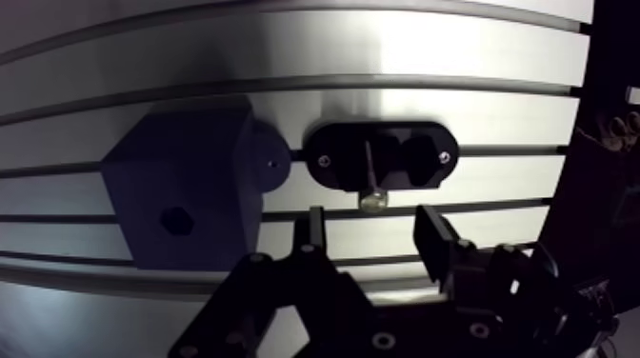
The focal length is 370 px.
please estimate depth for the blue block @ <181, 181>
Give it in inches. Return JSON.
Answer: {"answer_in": 6.8}
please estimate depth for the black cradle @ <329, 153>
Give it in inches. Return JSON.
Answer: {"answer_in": 9.2}
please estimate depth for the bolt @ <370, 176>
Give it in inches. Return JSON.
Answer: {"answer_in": 8.2}
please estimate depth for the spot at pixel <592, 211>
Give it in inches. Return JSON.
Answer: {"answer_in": 58.9}
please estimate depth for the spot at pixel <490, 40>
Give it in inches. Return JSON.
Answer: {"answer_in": 8.0}
